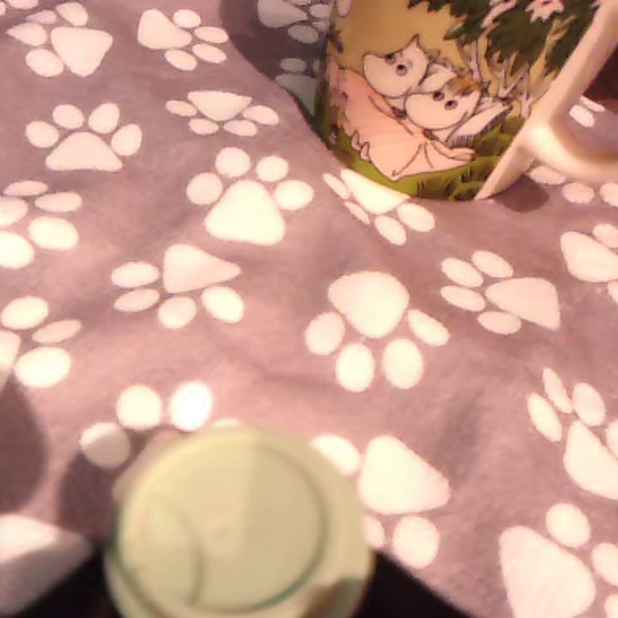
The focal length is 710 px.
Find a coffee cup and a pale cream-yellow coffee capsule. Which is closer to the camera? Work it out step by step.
Coffee cup: pixel (437, 85), depth ~ 18.0 cm
Pale cream-yellow coffee capsule: pixel (238, 544), depth ~ 8.9 cm
Compare the depths: 8.9 < 18.0
Answer: pale cream-yellow coffee capsule
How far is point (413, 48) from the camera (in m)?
0.176
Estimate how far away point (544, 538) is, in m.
0.146
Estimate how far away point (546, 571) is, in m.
0.142
